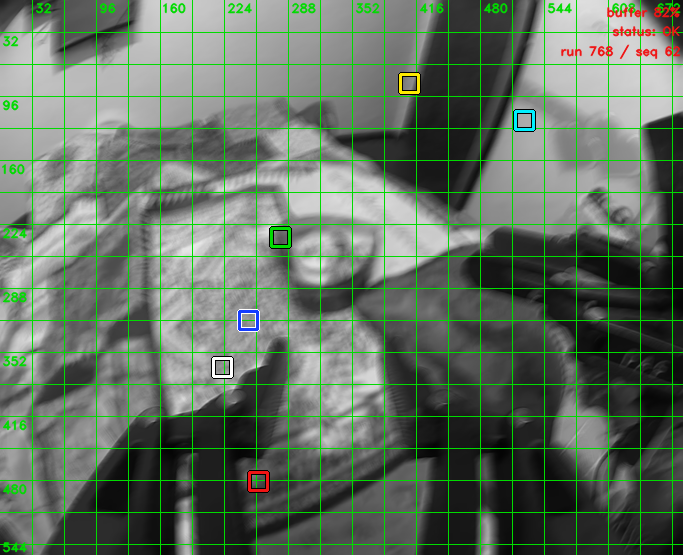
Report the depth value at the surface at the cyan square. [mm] Roughly 815 millimeters.
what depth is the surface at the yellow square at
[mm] Roughly 1737 millimeters.
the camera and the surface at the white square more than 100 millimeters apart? Yes.
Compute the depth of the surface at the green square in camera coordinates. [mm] Roughly 255 millimeters.
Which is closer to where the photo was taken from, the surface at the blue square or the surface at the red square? The surface at the red square.
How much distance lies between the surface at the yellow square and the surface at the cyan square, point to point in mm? Roughly 1294 millimeters.
